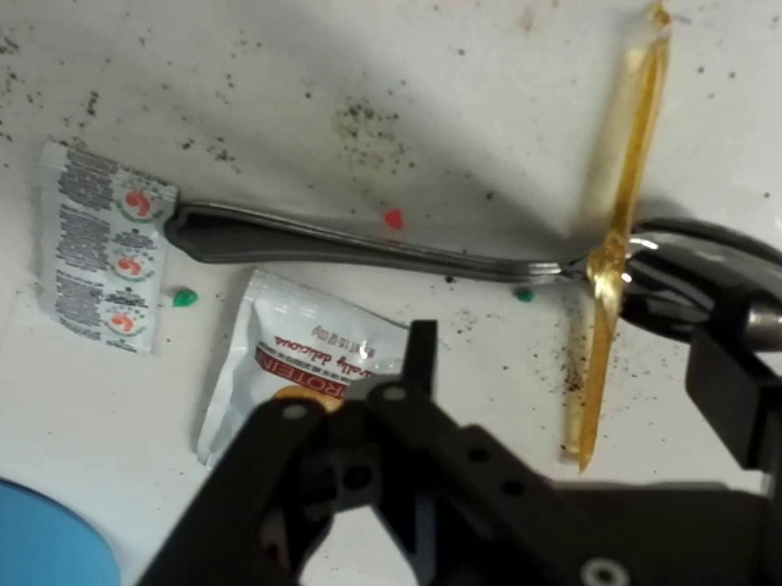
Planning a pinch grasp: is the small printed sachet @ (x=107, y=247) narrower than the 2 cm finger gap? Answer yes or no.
No
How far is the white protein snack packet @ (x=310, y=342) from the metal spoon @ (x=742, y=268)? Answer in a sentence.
It's about 13.4 cm.
